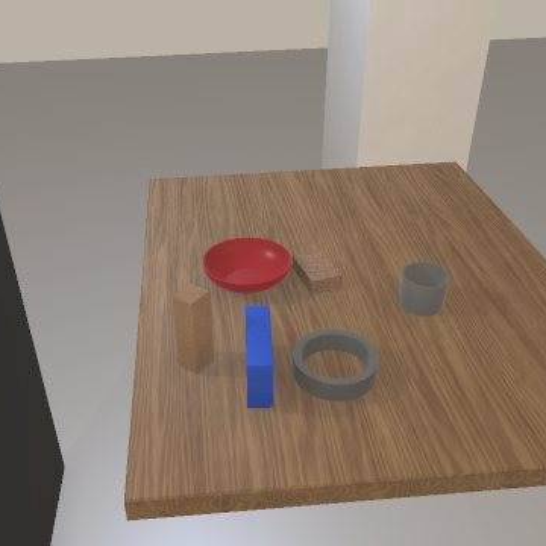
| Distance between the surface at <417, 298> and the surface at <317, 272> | 13.6 centimetres |
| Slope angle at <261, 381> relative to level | 90° |
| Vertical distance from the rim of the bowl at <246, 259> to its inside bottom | 3.3 centimetres |
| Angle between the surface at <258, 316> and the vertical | 90° |
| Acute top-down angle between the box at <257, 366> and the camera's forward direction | 3° |
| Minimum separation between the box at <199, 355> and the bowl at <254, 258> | 9.9 centimetres |
